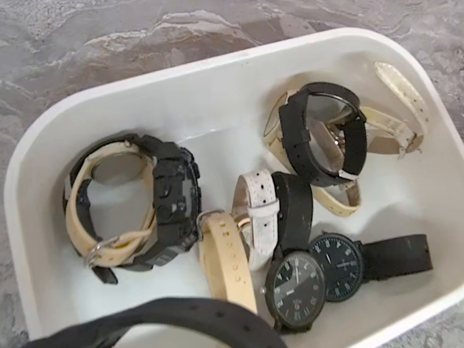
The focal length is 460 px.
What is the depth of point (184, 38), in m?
0.33
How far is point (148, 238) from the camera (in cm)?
24.5
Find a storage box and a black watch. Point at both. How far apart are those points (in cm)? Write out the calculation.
Storage box: pixel (200, 105), depth ≈ 27.7 cm
Black watch: pixel (354, 262), depth ≈ 28.3 cm
Difference in the image plane ≈ 13.1 cm
Depth difference = 28.3 - 27.7 = 0.6 cm
Total distance = √(difference in the image plane² + depth difference²) = √(13.1² + 0.6²) = 13.1 cm
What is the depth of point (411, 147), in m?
0.29
